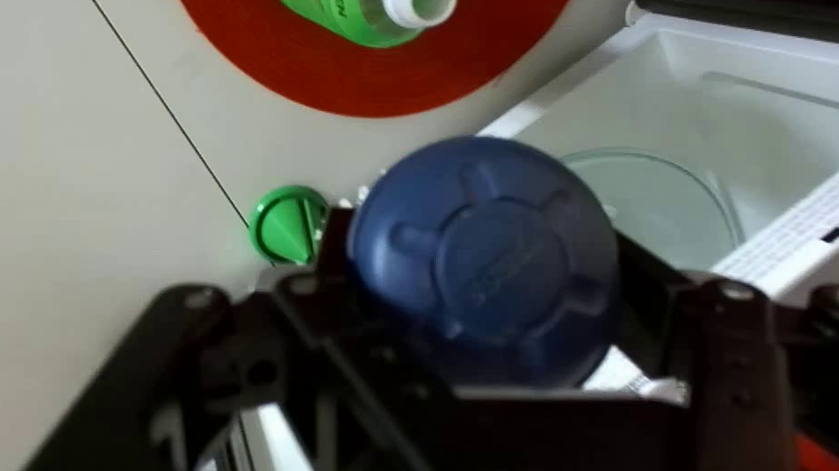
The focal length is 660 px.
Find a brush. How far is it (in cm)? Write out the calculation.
Pixel: (486, 255)
Endpoints: (407, 155), (591, 373)
Span in the image = √((591 − 407)² + (373 − 155)²) = 285 px
Real span ≈ 5.6 cm
Distance from the camera = focal length × real span / span in the image = 660 × 5.6 / 285 = 13.0 cm
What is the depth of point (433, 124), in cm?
55.6
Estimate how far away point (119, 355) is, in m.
0.102
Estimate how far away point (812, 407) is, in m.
0.115
